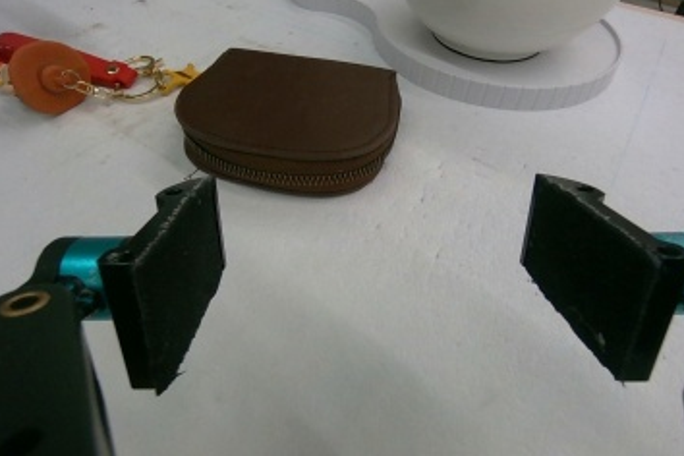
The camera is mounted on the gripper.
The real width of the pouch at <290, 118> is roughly 10.1 centimeters.
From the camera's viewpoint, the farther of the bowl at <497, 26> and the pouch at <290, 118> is the bowl.
